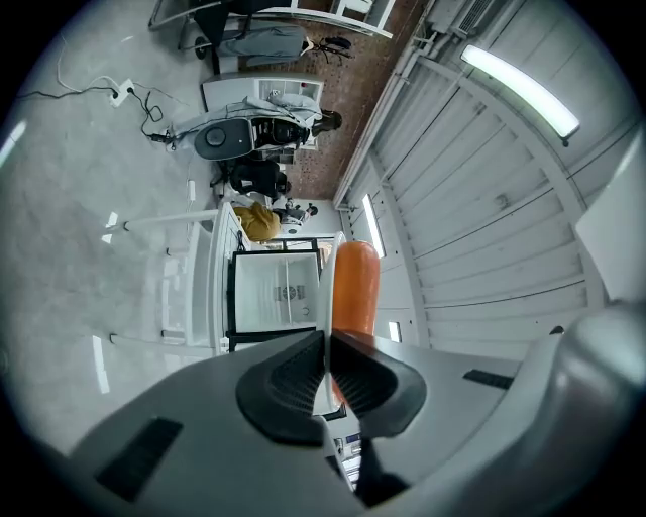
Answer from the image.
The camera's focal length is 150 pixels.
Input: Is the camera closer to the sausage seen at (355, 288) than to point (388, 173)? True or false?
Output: true
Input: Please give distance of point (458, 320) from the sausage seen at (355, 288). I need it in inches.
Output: about 84.8 in
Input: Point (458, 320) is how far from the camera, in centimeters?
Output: about 139.1 cm
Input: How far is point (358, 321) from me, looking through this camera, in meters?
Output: about 0.114 m
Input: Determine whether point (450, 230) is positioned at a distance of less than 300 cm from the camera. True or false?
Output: true
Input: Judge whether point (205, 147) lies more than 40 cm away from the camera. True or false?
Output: true
